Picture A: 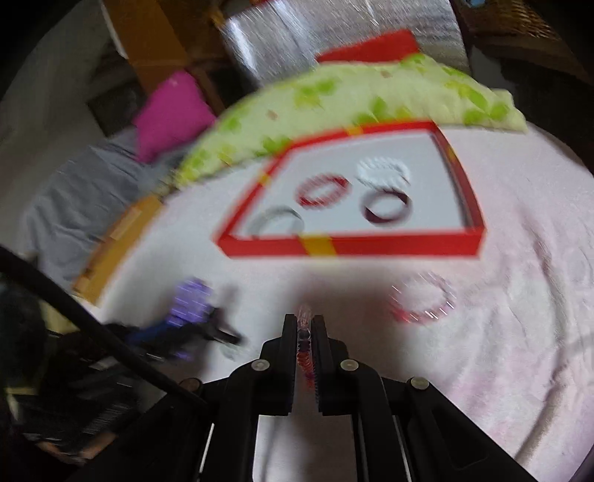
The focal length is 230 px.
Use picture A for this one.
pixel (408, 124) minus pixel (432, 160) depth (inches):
2.1
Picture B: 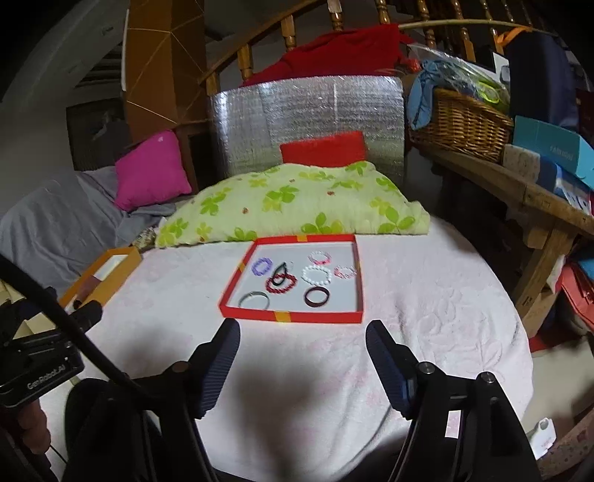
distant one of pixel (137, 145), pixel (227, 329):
pixel (137, 145)
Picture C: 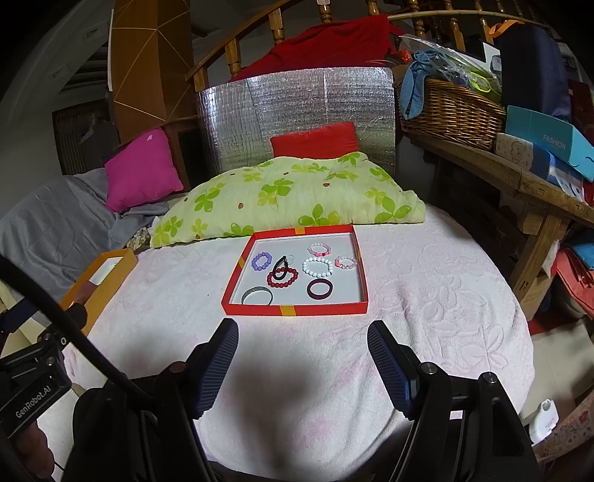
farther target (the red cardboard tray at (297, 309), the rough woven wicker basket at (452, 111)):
rough woven wicker basket
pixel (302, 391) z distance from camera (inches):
11.4
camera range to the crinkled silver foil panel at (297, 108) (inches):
36.8
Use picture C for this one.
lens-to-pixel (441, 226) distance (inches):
23.6
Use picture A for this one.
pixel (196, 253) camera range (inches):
12.1
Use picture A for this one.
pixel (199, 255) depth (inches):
11.9
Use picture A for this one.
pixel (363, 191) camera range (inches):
9.6
